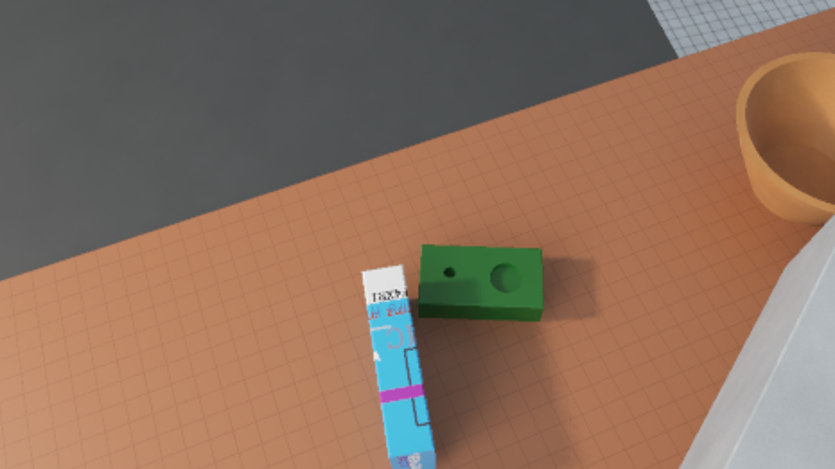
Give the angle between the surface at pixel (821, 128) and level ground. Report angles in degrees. Approximately 62°.
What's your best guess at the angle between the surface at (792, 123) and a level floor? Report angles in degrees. Approximately 62°.
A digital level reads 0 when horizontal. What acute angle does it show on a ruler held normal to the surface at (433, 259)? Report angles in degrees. Approximately 90°.
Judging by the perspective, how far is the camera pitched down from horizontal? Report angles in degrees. Approximately 60°.
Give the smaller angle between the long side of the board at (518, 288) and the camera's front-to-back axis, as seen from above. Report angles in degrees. Approximately 83°.
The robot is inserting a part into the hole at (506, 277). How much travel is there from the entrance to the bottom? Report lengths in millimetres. Approximately 4 millimeters.
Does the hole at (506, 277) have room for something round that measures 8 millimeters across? Yes.
